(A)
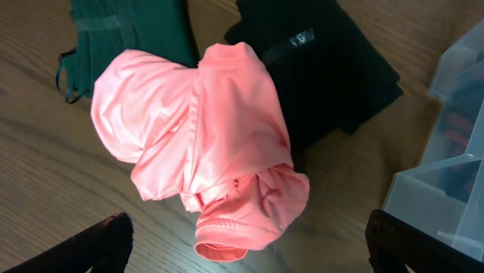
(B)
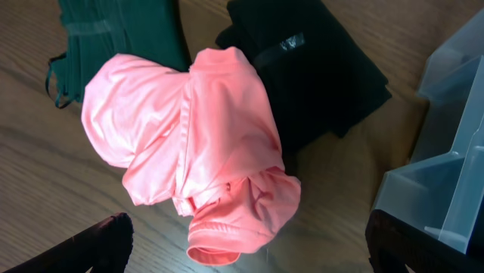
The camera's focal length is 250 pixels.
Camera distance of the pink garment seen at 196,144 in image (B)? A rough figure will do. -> 23 cm
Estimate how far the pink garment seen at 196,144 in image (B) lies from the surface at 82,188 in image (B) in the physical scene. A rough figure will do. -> 16 cm
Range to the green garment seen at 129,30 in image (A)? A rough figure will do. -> 27 cm
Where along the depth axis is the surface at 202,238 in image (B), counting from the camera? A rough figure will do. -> 22 cm
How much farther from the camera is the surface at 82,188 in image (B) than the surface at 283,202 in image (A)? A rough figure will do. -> 5 cm
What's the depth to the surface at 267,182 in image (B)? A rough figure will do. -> 23 cm
